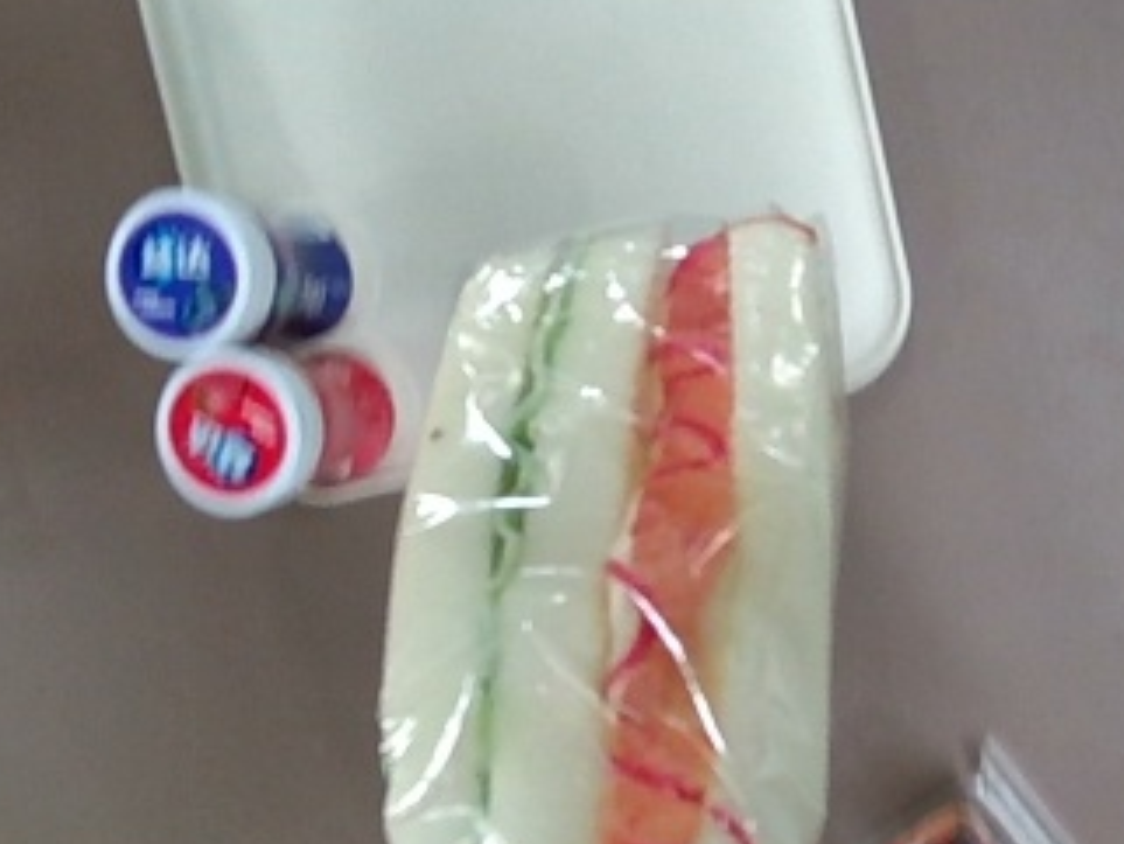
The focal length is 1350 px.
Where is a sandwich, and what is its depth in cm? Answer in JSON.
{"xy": [607, 744], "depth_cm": 12.8}
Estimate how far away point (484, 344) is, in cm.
14.1
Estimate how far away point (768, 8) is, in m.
0.481
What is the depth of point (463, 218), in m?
0.514
